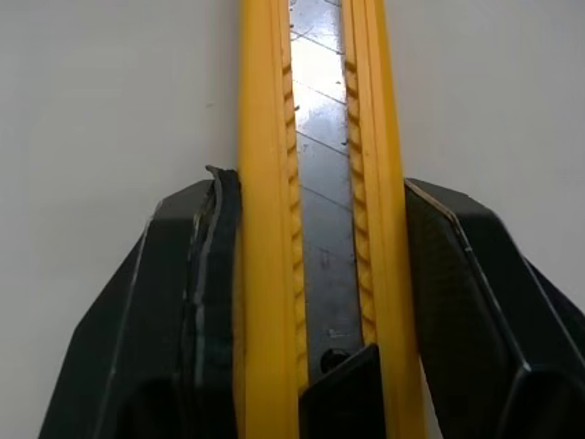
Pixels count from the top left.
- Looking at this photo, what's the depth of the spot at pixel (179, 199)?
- Somewhere near 0.084m.
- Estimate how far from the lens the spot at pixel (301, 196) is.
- I'd estimate 0.091m.
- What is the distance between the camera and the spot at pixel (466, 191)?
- The camera is 0.099m from the spot at pixel (466, 191).
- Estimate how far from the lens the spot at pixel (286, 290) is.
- 0.087m, roughly.
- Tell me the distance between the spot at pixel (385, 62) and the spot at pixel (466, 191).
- I get 0.028m.
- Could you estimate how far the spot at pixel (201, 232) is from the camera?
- The spot at pixel (201, 232) sits about 0.073m away.
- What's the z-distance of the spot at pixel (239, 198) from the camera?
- Roughly 0.088m from the viewpoint.
